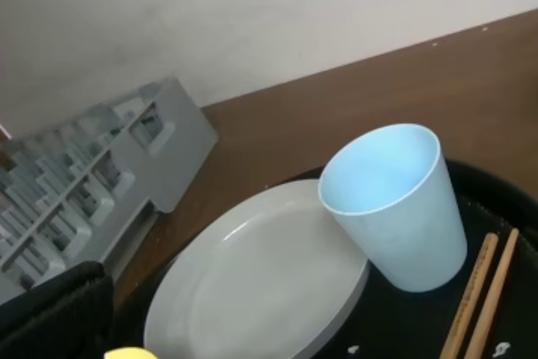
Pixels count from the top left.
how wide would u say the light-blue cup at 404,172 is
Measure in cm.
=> Around 6.6 centimeters across.
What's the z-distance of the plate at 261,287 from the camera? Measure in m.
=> Its depth is about 0.373 meters.
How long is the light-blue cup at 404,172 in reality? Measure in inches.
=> 4.0 inches, roughly.
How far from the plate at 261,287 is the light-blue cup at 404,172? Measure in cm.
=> 14.9 centimeters
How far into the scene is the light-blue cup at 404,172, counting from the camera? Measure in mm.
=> Its depth is about 321 millimeters.
